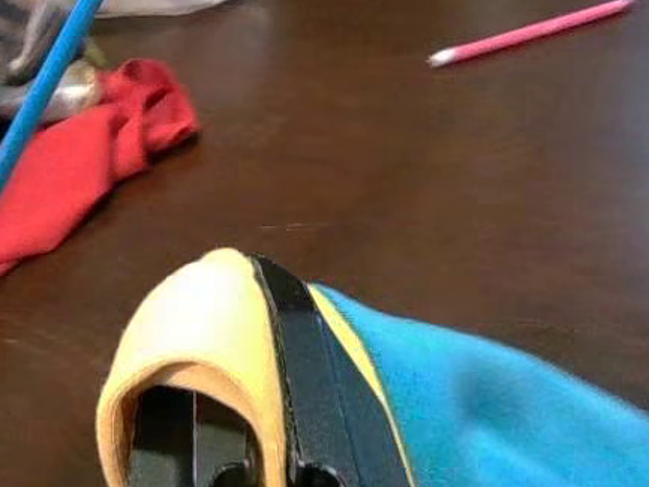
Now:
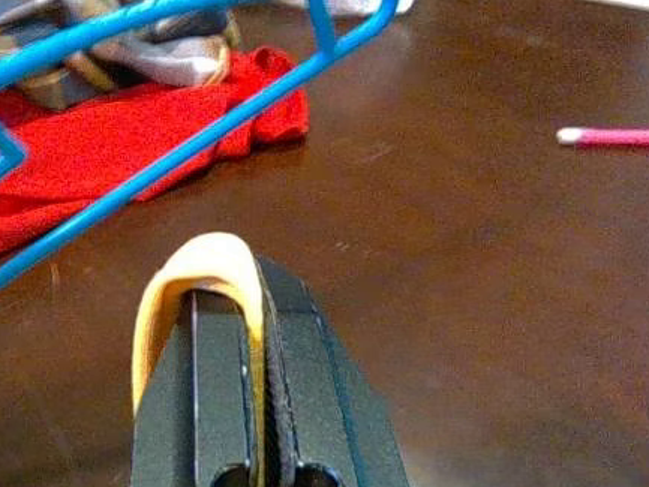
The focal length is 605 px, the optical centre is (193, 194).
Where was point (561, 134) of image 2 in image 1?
[433, 58]
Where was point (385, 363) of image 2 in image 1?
hidden
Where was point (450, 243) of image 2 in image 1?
[370, 190]
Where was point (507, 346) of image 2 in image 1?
[460, 271]
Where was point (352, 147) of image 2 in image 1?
[246, 129]
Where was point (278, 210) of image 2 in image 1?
[193, 213]
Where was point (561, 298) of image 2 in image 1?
[491, 208]
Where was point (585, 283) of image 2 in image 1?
[506, 187]
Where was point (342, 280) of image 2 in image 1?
[280, 262]
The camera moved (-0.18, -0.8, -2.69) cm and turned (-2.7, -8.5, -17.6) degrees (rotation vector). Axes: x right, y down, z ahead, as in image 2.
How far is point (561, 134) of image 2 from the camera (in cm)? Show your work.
In image 1: (433, 58)
Lens distortion: small
Corrected for the turn = (433, 58) rotated by (2.7, 8.5, 17.6) degrees = (584, 117)
Shift in x = 584 - 561 = 23 px
Pixels from centre = 584 - 193 = 391 px
Depth = (focal length × move right - pixels from centre × move ahead) / shift = (605 × (-0.18) - 391 × (-2.69)) / 23 = (-108.9 - (-1051.79)) / 23 = 942.89 / 23 = 41.0 cm
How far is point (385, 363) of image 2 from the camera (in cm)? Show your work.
In image 1: hidden, so can't triangulate
Depth by eye ≈ 29.4 cm
